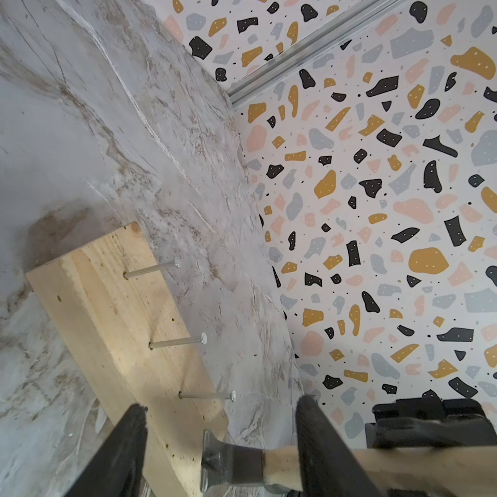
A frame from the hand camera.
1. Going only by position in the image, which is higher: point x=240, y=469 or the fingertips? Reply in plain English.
In the image, the fingertips appear higher than point x=240, y=469.
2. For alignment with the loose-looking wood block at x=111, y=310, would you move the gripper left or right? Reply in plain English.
For the loose-looking wood block at x=111, y=310, it's left.
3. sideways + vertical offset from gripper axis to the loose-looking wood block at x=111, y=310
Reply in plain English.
The gripper should go 6.6 centimeters to the left and 2.3 centimeters down.
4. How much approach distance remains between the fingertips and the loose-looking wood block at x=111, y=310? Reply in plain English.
8.7 centimeters or so.
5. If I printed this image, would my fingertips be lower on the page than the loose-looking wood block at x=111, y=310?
Yes.
